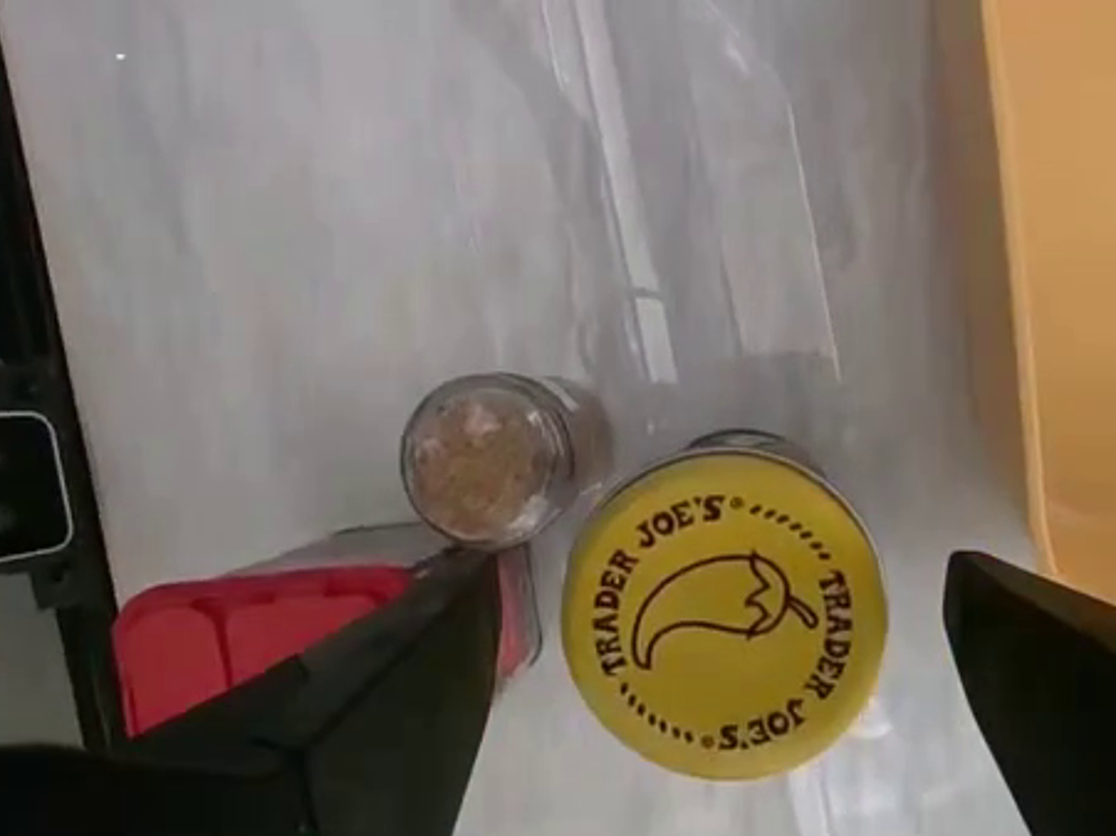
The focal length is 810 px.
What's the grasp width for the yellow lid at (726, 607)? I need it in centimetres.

4.6 centimetres

